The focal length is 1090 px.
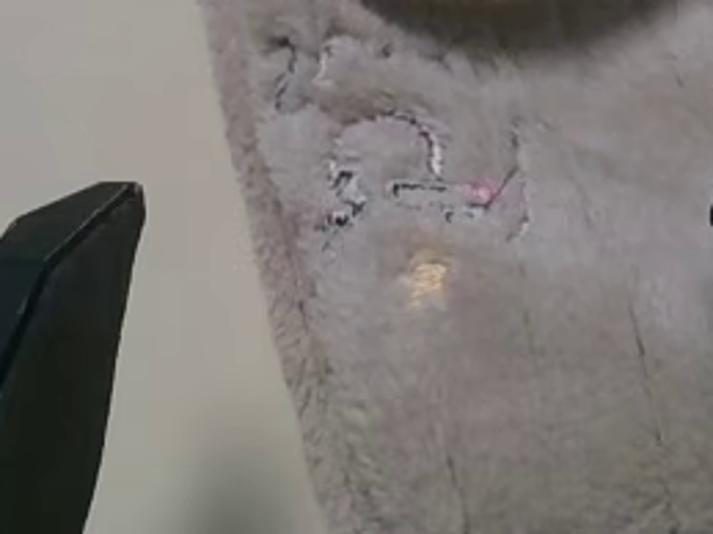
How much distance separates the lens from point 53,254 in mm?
101

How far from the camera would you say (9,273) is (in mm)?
98

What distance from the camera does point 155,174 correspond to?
0.199 metres

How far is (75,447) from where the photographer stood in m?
0.104

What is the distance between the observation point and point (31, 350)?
92 mm

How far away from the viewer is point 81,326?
105 millimetres

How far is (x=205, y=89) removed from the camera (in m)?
0.211

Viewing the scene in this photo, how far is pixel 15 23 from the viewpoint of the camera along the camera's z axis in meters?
0.217
